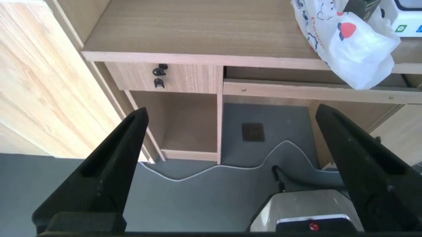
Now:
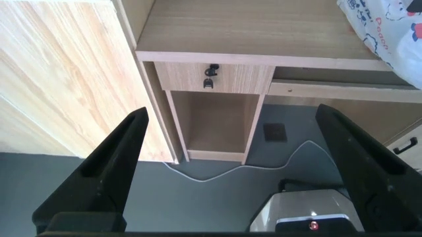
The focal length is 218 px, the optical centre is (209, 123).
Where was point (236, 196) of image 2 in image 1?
[209, 195]
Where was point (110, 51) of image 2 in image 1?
[57, 51]
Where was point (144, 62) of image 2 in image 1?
[96, 62]
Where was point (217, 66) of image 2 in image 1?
[166, 65]
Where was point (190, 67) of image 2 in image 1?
[141, 67]
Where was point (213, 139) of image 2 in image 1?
[187, 139]
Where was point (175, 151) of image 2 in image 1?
[149, 150]
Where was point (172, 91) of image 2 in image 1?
[131, 91]
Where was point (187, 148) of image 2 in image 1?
[160, 147]
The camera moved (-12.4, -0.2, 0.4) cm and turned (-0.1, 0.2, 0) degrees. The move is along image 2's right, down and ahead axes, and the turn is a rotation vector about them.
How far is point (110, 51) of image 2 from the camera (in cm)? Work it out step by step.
Same point in image 1: (57, 51)
Lens distortion: small
Without the rotation = (57, 51) rotated by (0.1, -0.2, 0) degrees = (56, 50)
Shift in x = 56 - 110 = -54 px
Pixels from centre = 56 - 209 = -153 px
Depth = (focal length * move right - pixels from centre * move ahead) / shift = (218 * (-12.4) - (-153) * 0.4) / (-54) = (-2703.2 - (-61.2)) / (-54) = -2642 / (-54) = 48.9 cm
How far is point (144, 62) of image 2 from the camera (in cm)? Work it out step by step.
Same point in image 1: (96, 62)
Lens distortion: small
Without the rotation = (96, 62) rotated by (0.1, -0.2, 0) degrees = (95, 61)
Shift in x = 95 - 144 = -49 px
Pixels from centre = 95 - 209 = -114 px
Depth = (focal length * move right - pixels from centre * move ahead) / shift = (218 * (-12.4) - (-114) * 0.4) / (-49) = (-2703.2 - (-45.6)) / (-49) = -2657.6 / (-49) = 54.2 cm
